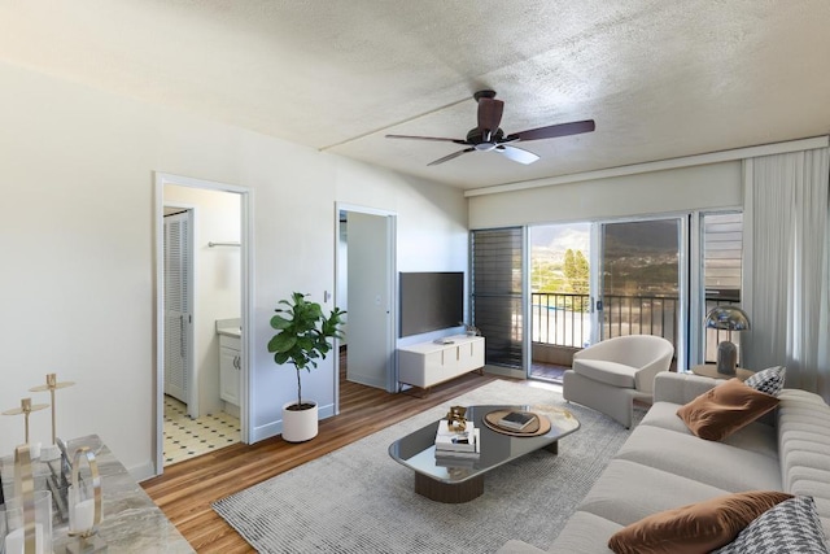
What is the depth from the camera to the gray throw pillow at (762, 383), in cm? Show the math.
Edges: (744, 381), (785, 381)
True span across the line of sight: about 26.4 cm
Span in the image = 785 - 744 = 41 px
Focal length: about 410 px
Distance = focal length * true span / span in the image = 410 * 26.4 / 41 = 264.0 cm
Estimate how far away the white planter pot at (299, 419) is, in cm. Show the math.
Edges: (296, 401), (296, 442)
True span across the line of sight: about 35.0 cm
Span in the image = 442 - 401 = 41 px
Distance = focal length * true span / span in the image = 410 * 35.0 / 41 = 350.0 cm
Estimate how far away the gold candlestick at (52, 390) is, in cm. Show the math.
Edges: (72, 381), (52, 444)
True span across the line of sight: about 31.3 cm
Span in the image = sqrt((72 - 52)^2 + (444 - 381)^2) = 66 px
Distance = focal length * true span / span in the image = 410 * 31.3 / 66 = 194.4 cm
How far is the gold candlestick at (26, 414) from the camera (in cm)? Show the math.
Edges: (44, 403), (23, 444)
True span across the line of sight: about 20.2 cm
Span in the image = sqrt((44 - 23)^2 + (444 - 403)^2) = 46 px
Distance = focal length * true span / span in the image = 410 * 20.2 / 46 = 180.0 cm
